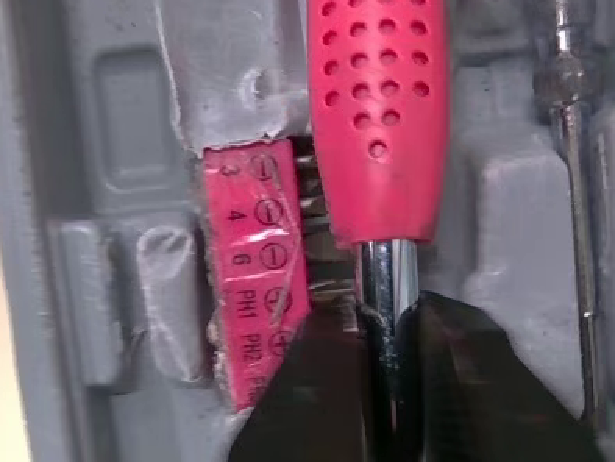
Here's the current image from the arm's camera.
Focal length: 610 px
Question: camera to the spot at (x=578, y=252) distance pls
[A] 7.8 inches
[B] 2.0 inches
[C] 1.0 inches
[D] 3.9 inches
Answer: D

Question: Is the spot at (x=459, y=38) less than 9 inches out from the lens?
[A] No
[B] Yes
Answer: B

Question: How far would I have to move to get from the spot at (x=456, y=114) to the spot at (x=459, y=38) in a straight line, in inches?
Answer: 0.5 inches

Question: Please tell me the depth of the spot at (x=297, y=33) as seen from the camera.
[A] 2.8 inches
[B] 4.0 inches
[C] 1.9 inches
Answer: B

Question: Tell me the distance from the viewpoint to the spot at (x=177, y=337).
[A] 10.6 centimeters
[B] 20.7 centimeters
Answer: A

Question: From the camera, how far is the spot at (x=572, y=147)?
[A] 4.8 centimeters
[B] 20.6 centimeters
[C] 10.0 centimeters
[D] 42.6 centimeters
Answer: C

